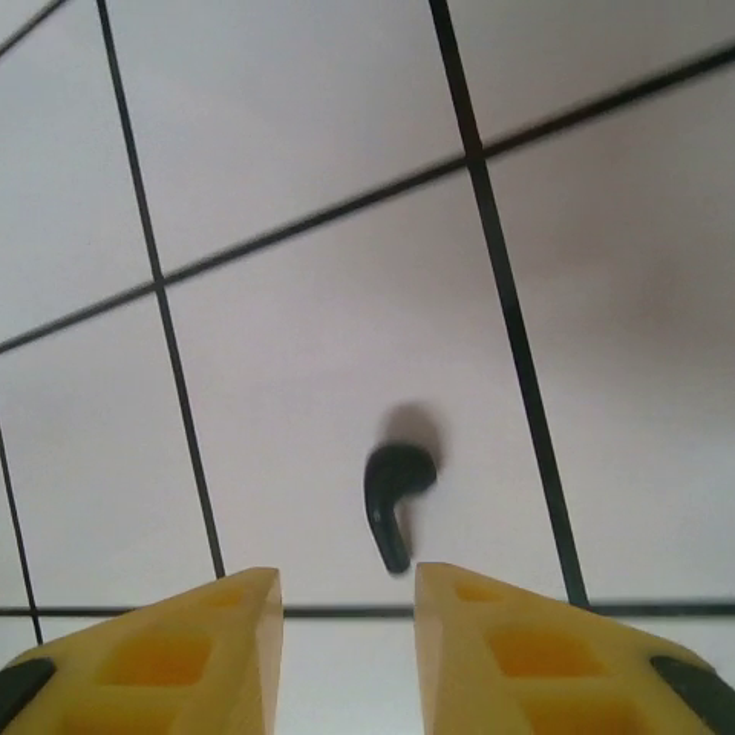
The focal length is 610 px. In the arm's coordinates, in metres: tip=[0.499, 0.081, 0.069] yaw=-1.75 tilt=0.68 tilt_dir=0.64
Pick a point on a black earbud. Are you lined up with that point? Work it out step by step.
Black earbud: at (394, 487)
Spot straight below the gripper: (464, 517)
Error right in the image ≈ -0.014 m
Error up in the image ≈ 0.008 m
Image right, in the arm's axes = (cos(yaw), sin(yaw)) = (cos(-1.75), sin(-1.75)) = (-0.178, -0.984)
Image up, in the arm's axes = (-sin(yaw), cos(yaw)) = (0.984, -0.178)
Move = error right · image right + error up · image up = -0.014 · (-0.178, -0.984) + 0.008 · (0.984, -0.178) = (0.010, 0.012) m
Goal = tip + move = (0.499, 0.081) + (0.010, 0.012) = (0.509, 0.093) m
Distance to move = √(0.010² + 0.012²) = 0.016 m
Lined up (within 0.02 m)? 0.016 < 0.02, so yes
